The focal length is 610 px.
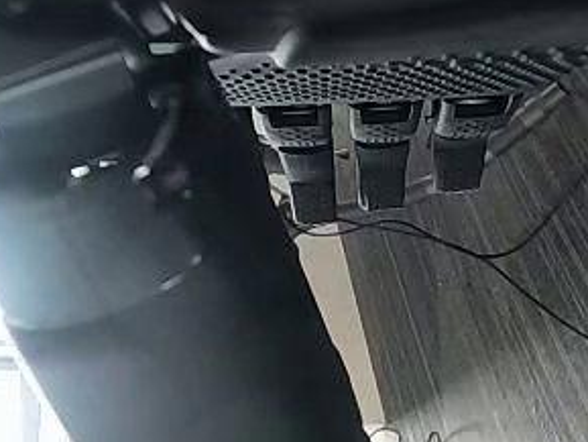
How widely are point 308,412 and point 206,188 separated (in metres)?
0.03

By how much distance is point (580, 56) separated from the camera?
0.08m

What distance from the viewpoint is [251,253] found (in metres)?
0.07

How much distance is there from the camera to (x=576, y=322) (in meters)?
1.03

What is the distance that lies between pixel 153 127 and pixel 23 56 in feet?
0.04

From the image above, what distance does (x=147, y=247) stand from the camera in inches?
2.43

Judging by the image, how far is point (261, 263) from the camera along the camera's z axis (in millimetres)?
68

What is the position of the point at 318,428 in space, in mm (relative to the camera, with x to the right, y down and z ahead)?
(3, 26, 75)

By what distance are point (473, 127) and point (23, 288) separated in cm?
12.0

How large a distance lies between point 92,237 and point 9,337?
1.6cm

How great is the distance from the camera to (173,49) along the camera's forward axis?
61 millimetres

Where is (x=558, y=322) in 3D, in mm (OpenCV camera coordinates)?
(472, 182, 1073)

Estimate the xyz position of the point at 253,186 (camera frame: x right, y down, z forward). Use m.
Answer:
(-0.004, -0.004, 0.068)

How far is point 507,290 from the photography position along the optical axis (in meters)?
1.22

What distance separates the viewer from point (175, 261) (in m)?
0.06

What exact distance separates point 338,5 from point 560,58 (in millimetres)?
37

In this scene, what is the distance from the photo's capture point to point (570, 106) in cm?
105.0
